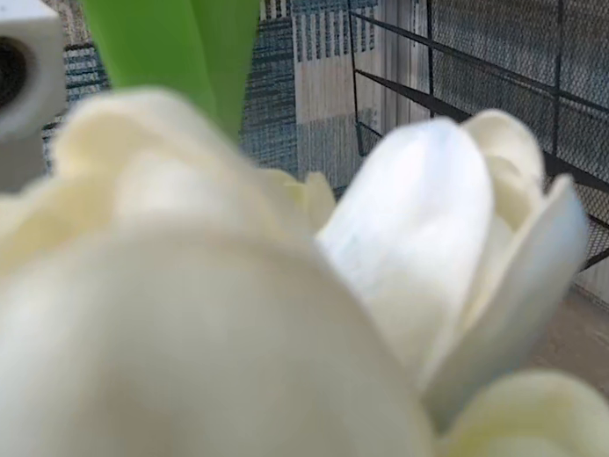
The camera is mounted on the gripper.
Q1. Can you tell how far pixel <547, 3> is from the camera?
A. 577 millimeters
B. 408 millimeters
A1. A. 577 millimeters

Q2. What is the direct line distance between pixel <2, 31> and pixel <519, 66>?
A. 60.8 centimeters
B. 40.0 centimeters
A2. A. 60.8 centimeters

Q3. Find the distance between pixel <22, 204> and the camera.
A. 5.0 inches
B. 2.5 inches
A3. B. 2.5 inches

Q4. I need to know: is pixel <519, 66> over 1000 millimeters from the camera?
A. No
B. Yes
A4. A. No

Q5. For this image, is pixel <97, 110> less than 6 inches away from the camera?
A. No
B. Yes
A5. B. Yes

